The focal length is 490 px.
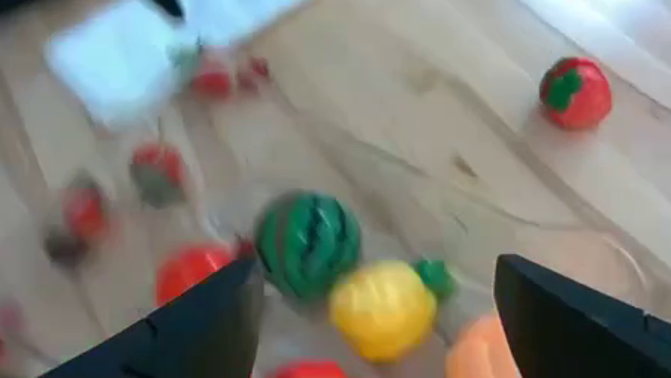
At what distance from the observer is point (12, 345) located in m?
0.312

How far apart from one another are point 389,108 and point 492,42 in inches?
4.13

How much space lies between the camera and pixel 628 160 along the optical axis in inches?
12.92

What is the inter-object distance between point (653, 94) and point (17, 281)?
0.471 m

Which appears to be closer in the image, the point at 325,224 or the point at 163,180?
the point at 325,224

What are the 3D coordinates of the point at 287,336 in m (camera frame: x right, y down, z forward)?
(-0.029, 0.090, 0.297)

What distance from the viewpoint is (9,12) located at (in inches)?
18.48

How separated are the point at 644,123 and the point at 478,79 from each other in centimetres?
12.1

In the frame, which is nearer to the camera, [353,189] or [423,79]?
[353,189]

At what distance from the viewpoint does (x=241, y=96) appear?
391mm

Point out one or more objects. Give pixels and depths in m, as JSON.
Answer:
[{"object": "striped green melon", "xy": [308, 242], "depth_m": 0.262}, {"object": "pale orange fruit", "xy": [486, 368], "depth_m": 0.235}, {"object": "yellow fruit", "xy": [383, 308], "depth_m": 0.251}]

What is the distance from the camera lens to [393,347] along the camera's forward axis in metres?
0.247

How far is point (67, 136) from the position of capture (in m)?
0.391

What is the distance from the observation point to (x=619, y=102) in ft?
1.152

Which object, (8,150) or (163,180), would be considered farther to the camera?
(8,150)

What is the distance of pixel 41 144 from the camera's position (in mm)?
390

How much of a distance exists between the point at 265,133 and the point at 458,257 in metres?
0.169

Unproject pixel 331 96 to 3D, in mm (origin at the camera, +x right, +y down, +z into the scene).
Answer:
(-3, -73, 382)
